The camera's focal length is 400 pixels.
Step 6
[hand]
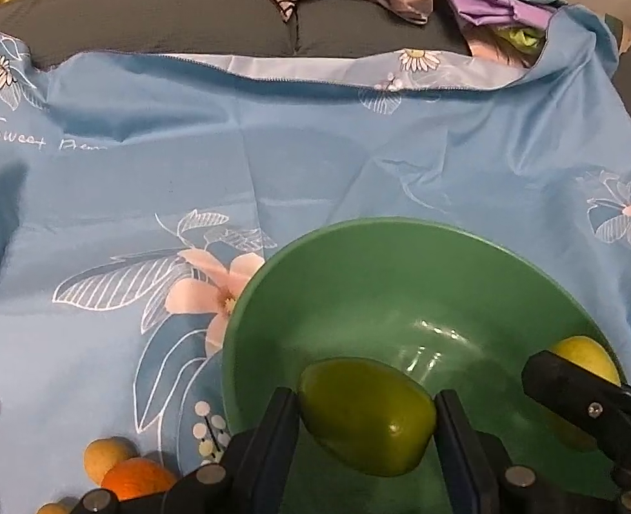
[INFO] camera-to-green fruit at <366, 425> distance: 10.2 cm
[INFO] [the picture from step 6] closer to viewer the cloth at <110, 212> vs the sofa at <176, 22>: the cloth
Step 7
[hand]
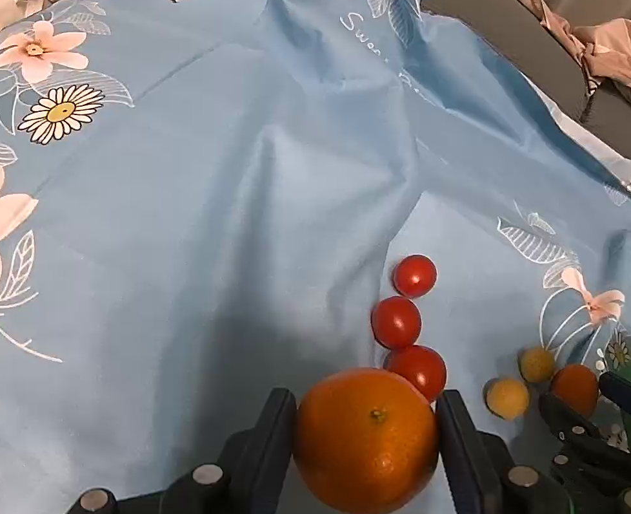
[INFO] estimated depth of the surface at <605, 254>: 41.5 cm
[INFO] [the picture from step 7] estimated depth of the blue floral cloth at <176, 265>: 19.5 cm
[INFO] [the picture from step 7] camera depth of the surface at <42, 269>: 16.3 cm
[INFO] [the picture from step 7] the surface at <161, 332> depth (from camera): 17.0 cm
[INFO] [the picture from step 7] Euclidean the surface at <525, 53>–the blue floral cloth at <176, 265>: 55.6 cm
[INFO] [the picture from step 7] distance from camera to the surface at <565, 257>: 30.8 cm
